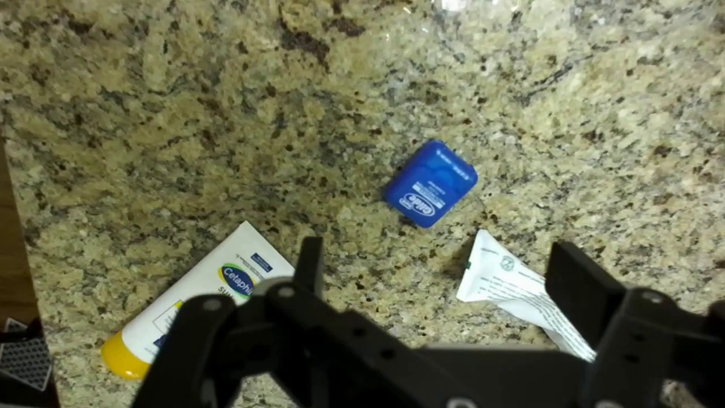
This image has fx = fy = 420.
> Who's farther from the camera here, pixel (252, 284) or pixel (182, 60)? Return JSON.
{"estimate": "pixel (252, 284)"}
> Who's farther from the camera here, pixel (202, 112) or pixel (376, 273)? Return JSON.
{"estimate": "pixel (376, 273)"}
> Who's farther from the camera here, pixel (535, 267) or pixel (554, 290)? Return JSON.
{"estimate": "pixel (535, 267)"}
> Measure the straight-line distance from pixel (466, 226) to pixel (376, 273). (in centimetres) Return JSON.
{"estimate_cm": 7.6}
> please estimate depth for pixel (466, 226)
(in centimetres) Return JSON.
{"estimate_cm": 29.6}
